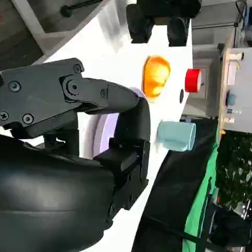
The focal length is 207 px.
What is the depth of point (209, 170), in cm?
111.4
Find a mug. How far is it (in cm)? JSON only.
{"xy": [177, 135], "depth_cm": 56.1}
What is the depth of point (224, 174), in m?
4.227
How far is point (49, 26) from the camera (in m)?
1.106
